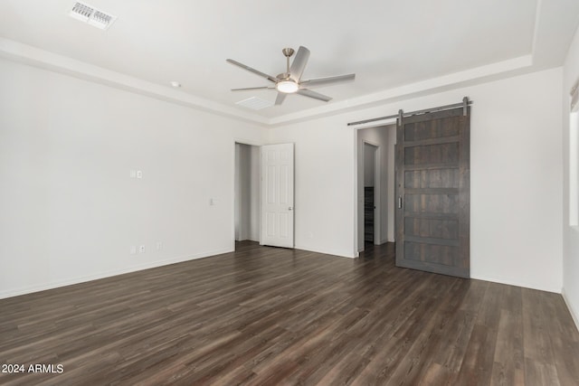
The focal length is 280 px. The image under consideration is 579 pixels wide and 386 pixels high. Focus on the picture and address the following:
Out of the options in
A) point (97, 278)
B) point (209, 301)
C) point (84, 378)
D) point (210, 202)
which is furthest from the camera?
point (210, 202)

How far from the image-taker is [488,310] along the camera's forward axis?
9.82 ft

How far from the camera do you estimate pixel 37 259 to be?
3555mm

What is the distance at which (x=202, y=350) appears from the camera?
224 centimetres

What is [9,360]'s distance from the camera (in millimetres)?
2123

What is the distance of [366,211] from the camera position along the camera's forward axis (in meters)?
6.78

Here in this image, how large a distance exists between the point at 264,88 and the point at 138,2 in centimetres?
142

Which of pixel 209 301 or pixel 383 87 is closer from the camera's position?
pixel 209 301

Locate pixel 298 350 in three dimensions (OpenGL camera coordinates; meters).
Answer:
(0.07, -1.27, -2.24)

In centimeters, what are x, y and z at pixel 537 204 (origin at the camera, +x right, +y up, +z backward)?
(319, -15, -358)

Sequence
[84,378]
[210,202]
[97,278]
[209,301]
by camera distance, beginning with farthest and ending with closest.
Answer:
[210,202], [97,278], [209,301], [84,378]

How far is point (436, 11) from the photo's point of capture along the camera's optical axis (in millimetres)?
2623

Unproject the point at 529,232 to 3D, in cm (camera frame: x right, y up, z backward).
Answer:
(313, -52, -364)

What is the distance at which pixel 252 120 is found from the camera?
6.15 metres

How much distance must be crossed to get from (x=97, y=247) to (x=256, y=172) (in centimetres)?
398

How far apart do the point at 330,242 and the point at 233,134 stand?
3.08 metres

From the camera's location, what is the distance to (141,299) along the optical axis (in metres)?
3.31

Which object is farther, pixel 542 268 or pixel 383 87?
pixel 383 87

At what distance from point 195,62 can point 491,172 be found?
434cm

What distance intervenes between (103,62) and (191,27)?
5.41 feet

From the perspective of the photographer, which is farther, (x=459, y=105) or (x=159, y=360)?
(x=459, y=105)

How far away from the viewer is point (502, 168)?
151 inches

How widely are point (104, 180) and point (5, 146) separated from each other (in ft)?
3.57
